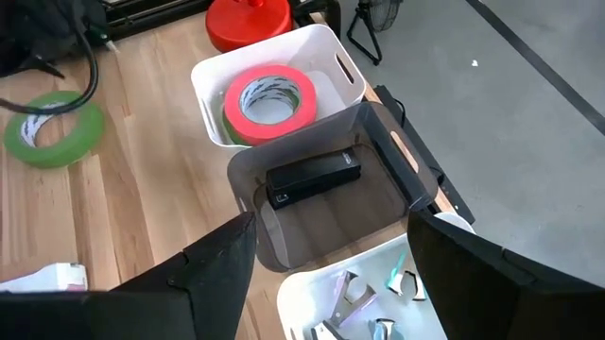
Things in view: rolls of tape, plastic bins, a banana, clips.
[request] How far off is the black stapler seen at (312,179) from whoever took this picture? No need to be exact.
[reply] 0.4 m
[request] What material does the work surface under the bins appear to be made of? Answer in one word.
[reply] Wood
[request] Which one is farther, camera-wise: point (175,180) or point (575,58)?
[reply] point (575,58)
[request] From the camera's point of view, is point (518,185) or point (94,190) farther away?
[reply] point (518,185)
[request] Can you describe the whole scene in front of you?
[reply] I'm looking down at a wooden work surface holding two white bins with a translucent grey bin between them. The grey bin holds a black stapler, one white bin holds rolls of tape, and the other holds several clips. A green roll of tape lies on the wood to the left, and a grey floor is visible on the right.
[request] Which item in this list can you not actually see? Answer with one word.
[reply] Banana
[request] From this vantage point, how far off is point (549,234)? No need to be exact.
[reply] 1.2 m
